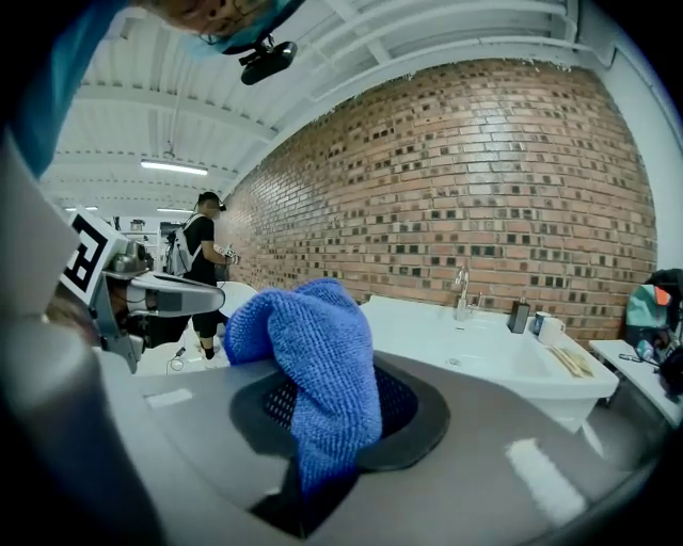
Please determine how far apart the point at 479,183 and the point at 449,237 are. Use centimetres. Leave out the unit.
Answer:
32.0
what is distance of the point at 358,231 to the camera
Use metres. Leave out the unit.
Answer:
1.065
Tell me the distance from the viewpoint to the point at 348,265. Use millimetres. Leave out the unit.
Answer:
1138
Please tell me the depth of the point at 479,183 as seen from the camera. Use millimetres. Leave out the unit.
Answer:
597
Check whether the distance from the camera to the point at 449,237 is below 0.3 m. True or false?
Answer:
false
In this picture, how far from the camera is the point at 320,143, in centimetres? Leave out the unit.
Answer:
120.3
